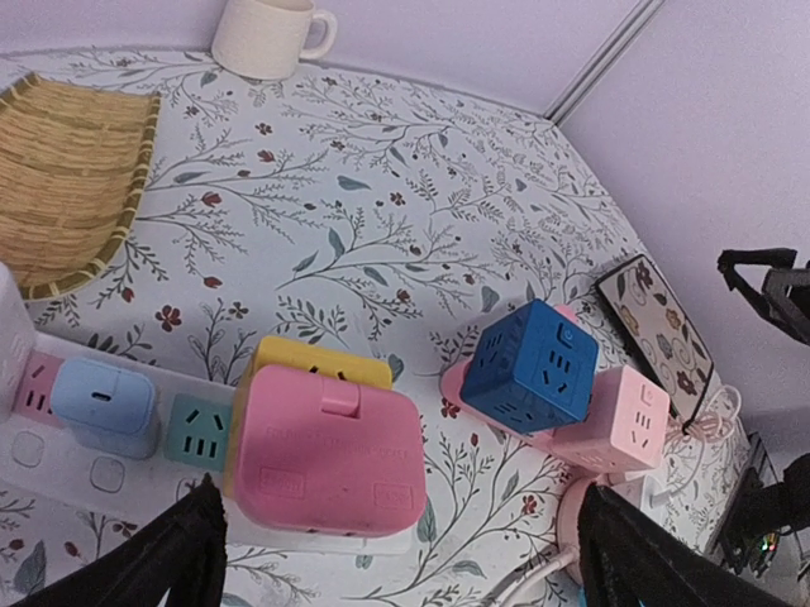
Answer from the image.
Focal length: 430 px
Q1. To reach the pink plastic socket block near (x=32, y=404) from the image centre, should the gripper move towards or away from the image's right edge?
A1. away from

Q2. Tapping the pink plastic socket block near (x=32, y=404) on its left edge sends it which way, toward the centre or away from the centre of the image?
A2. toward the centre

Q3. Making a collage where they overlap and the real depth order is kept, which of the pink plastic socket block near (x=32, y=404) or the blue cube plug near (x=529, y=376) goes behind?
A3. the blue cube plug

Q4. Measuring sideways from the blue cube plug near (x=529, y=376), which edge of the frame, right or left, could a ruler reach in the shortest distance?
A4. right

